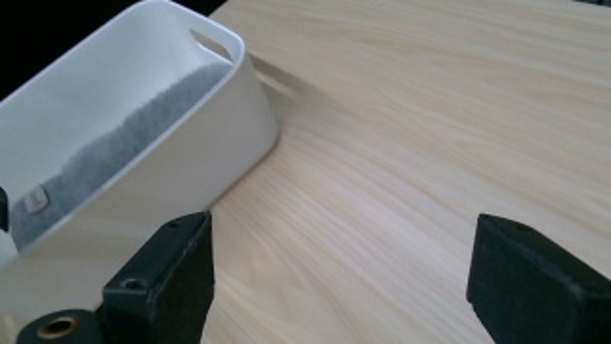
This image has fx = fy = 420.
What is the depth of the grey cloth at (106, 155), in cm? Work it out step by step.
True size ~ 21.5 cm
Endpoints: (11, 234), (218, 63)
Apparent size = sqrt((218 - 11)**2 + (234 - 63)**2) = 268 px
Distance = focal length * true size / apparent size = 420 * 21.5 / 268 = 33.7 cm
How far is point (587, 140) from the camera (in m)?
0.29
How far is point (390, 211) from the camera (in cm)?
30.6
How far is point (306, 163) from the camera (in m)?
0.36
